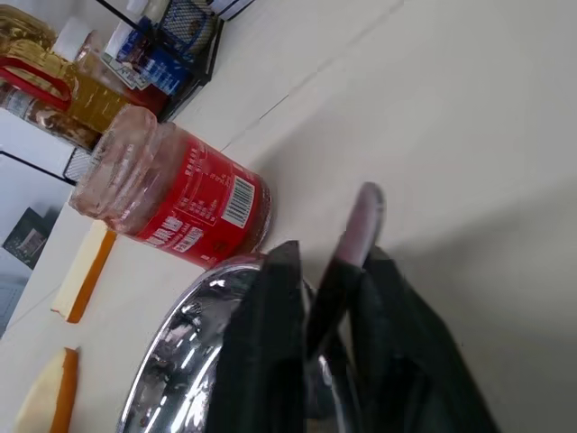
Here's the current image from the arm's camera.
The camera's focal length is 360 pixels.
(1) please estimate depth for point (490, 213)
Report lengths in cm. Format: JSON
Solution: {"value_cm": 9.8}
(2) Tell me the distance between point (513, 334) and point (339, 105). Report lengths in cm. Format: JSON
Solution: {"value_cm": 13.4}
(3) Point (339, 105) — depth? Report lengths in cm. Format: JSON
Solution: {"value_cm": 18.2}
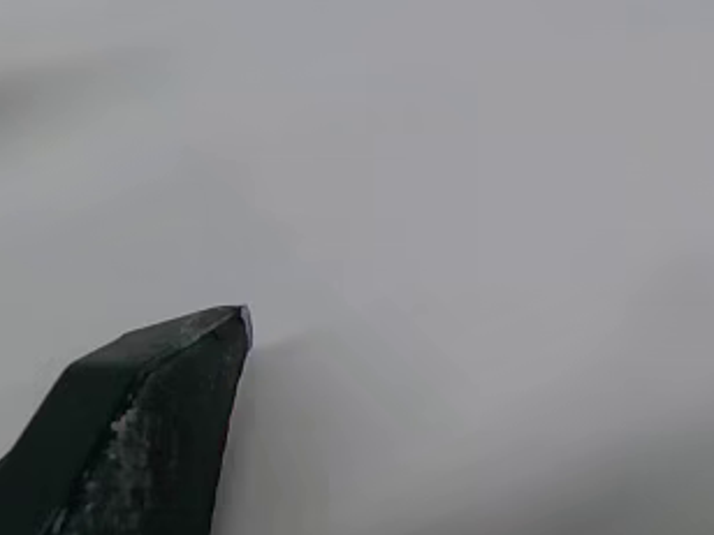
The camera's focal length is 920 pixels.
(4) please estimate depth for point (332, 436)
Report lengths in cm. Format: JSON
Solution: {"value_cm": 10.8}
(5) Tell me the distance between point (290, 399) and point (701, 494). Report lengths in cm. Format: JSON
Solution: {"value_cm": 4.9}
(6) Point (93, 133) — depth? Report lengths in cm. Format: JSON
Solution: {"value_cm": 14.2}
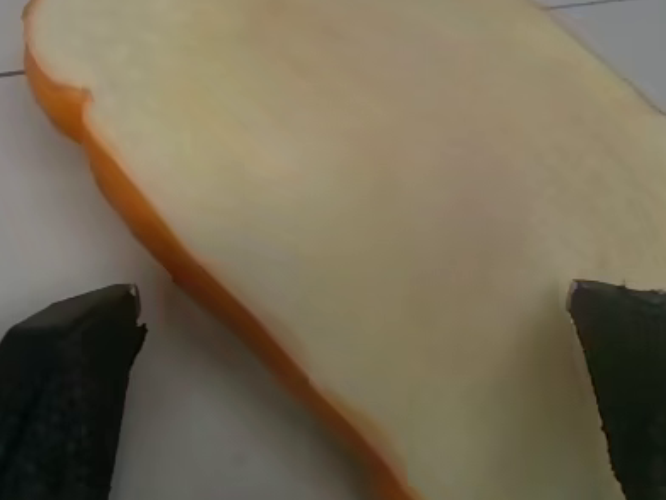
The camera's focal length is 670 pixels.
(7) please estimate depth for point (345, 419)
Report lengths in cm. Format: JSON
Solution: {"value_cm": 9.0}
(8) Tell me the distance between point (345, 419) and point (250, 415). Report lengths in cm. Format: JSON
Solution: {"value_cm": 1.7}
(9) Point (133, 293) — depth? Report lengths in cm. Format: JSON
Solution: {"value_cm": 9.3}
